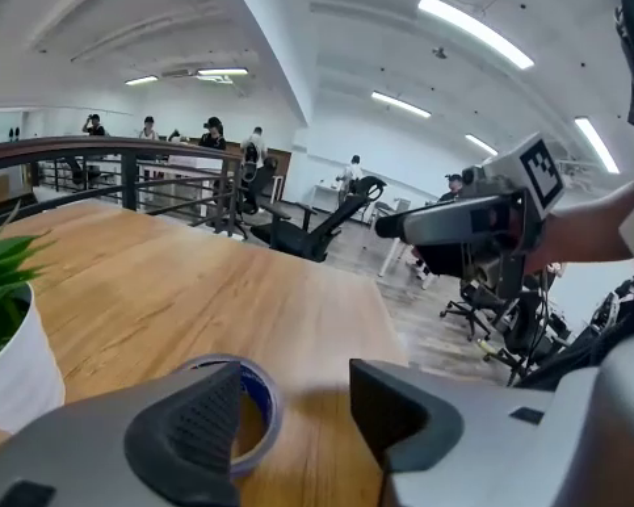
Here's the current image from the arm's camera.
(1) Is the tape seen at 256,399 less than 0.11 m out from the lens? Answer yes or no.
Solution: no
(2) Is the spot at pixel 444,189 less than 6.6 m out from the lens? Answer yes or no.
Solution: yes
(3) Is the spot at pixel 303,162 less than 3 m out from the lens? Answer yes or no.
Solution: no
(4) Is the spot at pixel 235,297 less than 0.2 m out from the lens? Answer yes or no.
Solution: no
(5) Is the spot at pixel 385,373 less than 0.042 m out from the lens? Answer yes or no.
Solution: no
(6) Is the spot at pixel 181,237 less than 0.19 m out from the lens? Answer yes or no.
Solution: no
